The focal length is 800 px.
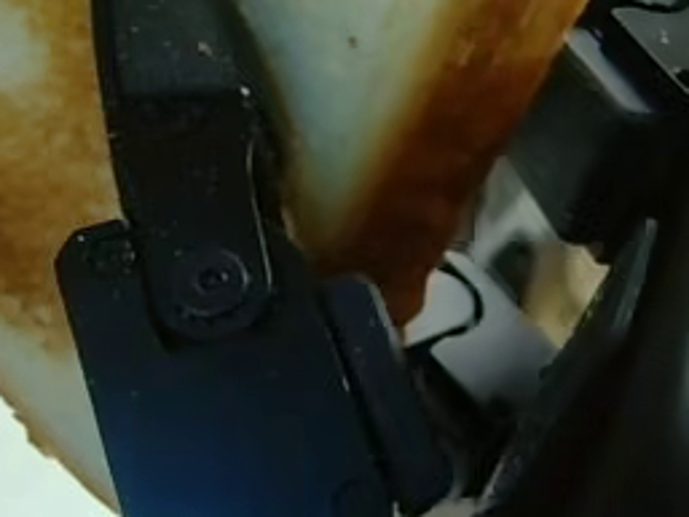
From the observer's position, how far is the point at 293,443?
2.84 inches

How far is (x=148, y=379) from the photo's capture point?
0.075m

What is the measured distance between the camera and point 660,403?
59 mm

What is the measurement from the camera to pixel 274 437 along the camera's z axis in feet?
0.238

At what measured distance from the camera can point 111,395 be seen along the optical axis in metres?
0.075

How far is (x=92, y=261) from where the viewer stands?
0.080 m

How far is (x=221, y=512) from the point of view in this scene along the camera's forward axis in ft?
0.231

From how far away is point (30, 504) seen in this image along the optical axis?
428 millimetres
